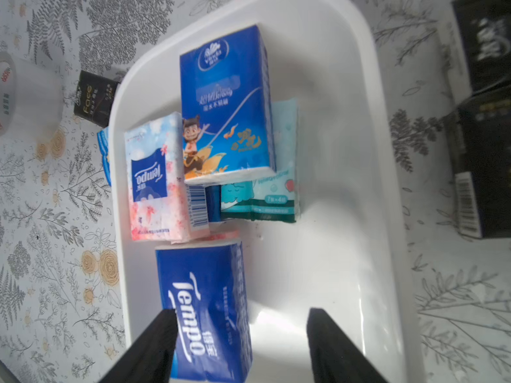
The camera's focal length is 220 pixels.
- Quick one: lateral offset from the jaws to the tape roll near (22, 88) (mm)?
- Left: 261mm
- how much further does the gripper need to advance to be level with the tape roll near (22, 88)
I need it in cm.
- 21.8cm
